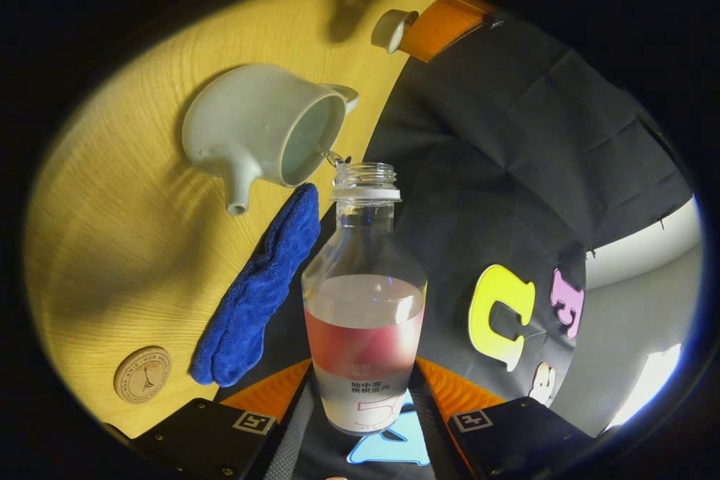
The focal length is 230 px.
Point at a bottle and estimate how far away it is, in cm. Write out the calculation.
Pixel: (364, 276)
Opposite edges: (303, 299), (424, 299)
Size in pixels = 424 − 303 = 121 px
Physical size ≈ 5.1 cm
Depth = focal length × physical size ÷ size in pixels = 230 × 5.1 ÷ 121 = 9.7 cm
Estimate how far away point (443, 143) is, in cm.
52.8
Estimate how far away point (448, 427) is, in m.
0.061
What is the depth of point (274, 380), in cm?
10.4
